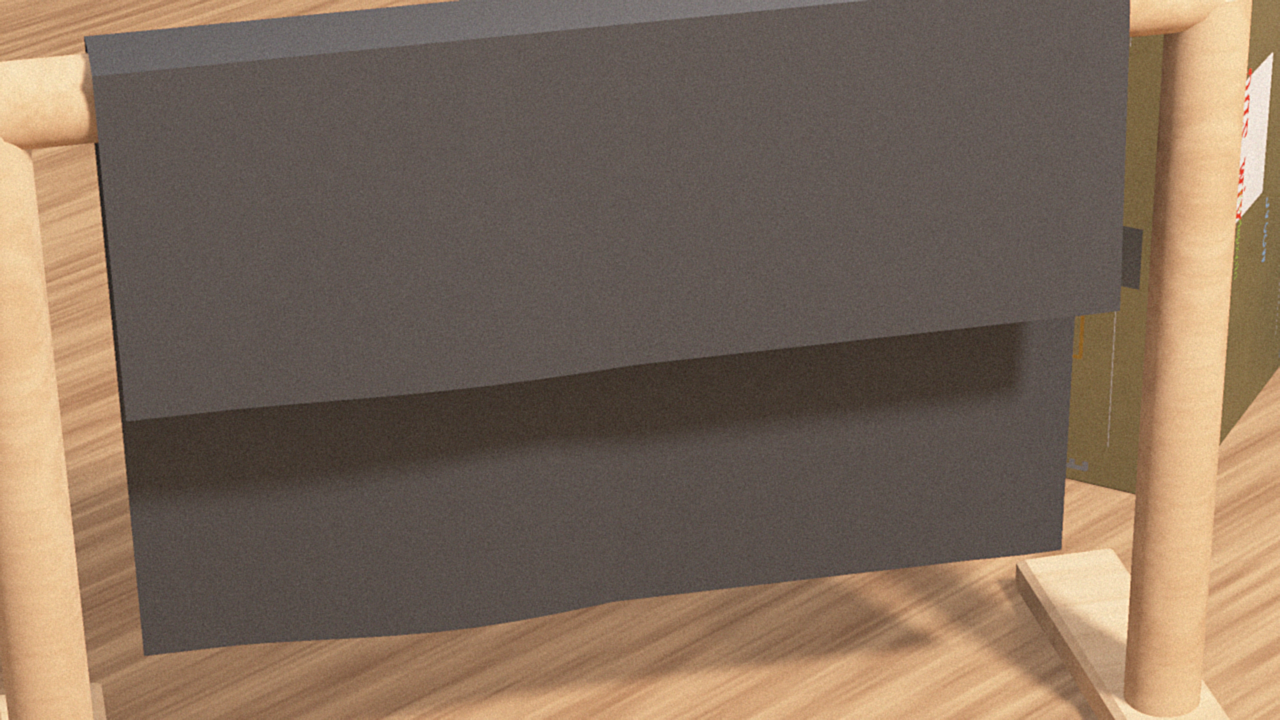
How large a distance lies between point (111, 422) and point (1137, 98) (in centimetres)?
35.0

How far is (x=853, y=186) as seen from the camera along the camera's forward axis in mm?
800

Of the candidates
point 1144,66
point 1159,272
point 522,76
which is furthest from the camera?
point 1144,66

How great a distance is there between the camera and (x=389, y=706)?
933mm

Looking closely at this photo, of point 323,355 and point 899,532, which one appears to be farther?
point 899,532

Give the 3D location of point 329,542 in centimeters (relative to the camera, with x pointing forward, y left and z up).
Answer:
(85.0, 7.9, -4.7)

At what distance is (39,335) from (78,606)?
0.252 ft

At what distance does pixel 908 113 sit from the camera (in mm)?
795

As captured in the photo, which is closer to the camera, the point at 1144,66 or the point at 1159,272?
the point at 1159,272

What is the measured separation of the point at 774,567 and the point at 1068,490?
0.591 feet

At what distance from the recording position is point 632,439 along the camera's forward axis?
0.86 metres

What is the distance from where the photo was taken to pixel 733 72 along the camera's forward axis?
0.78 metres

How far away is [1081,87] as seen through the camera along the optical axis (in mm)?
803

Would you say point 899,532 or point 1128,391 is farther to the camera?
point 1128,391

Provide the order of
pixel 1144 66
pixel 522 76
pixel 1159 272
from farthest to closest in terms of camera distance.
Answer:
pixel 1144 66
pixel 1159 272
pixel 522 76

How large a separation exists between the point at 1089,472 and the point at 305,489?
0.30 metres

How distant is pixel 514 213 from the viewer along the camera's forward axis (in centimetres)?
78.3

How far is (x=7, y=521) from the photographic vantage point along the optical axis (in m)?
0.80

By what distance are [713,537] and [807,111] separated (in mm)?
138

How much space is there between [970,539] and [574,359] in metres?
0.14

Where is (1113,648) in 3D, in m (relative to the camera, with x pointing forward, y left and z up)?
(0.931, -0.132, -0.081)

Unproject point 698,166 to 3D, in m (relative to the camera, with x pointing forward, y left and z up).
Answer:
(0.789, -0.014, 0.046)

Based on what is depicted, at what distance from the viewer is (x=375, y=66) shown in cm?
76.1
